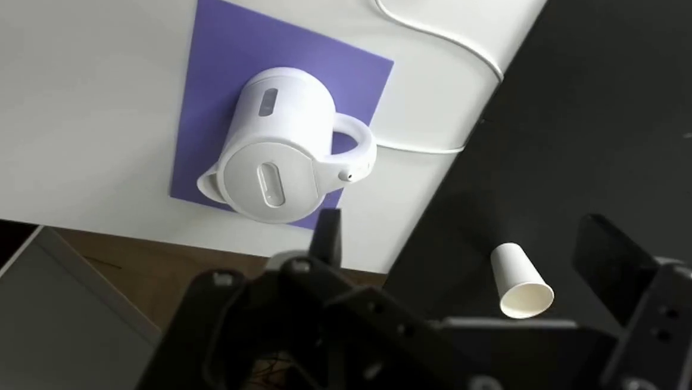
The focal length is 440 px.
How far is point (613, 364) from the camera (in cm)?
7.5
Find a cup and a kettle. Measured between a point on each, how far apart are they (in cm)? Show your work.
Cup: pixel (513, 276), depth ≈ 70.8 cm
Kettle: pixel (286, 110), depth ≈ 48.8 cm
Difference across the image ≈ 39.8 cm
Depth difference = 70.8 - 48.8 = 22.0 cm
Total distance = sqrt(difference across the image^2 + depth difference^2) = sqrt(39.8^2 + 22.0^2) = 45.5 cm
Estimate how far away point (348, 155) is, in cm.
49.6
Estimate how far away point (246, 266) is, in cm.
177.7
